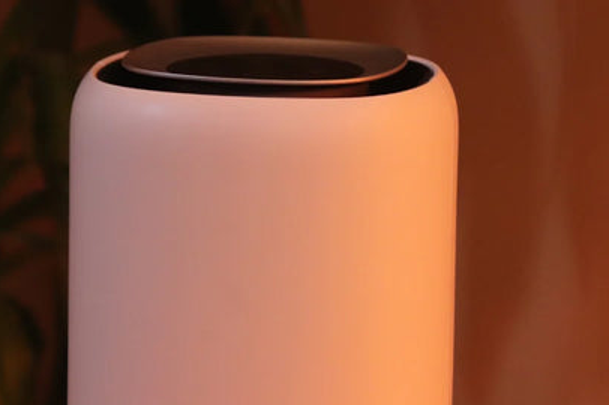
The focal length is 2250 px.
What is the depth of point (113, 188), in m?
0.831
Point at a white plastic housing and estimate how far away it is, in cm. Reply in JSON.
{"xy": [261, 293], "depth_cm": 81.9}
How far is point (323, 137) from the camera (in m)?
0.810
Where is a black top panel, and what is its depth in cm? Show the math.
Pixel: (266, 66)
Edges: (104, 66), (431, 72)
Size in the image = sqrt((431 - 104)^2 + (72 - 66)^2) = 327 px
Actual size: about 12.4 cm
Depth = focal length * actual size / size in the image = 2250 * 12.4 / 327 = 85.3 cm
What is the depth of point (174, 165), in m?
0.818
